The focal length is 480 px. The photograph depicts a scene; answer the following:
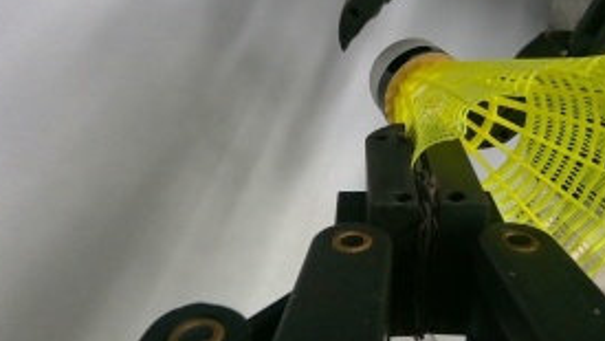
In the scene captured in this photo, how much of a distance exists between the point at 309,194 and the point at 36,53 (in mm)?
125

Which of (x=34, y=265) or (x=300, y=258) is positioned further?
(x=300, y=258)

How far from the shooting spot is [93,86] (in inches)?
8.05

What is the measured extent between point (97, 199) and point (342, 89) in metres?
0.126

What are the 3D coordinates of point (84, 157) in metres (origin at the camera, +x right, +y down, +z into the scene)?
(-0.083, -0.005, 0.197)

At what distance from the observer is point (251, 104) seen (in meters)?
0.229

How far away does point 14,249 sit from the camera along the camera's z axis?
0.182 m

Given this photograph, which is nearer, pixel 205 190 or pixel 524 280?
pixel 524 280

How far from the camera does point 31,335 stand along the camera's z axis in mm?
178

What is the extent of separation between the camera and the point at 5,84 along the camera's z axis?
193mm

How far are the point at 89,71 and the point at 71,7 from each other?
0.029m

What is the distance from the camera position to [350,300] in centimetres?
6.3

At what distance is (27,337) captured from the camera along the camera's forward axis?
0.177m

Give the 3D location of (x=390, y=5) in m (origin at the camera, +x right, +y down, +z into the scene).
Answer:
(0.053, -0.099, 0.278)

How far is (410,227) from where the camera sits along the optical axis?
8.3 cm

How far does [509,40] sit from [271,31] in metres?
0.177
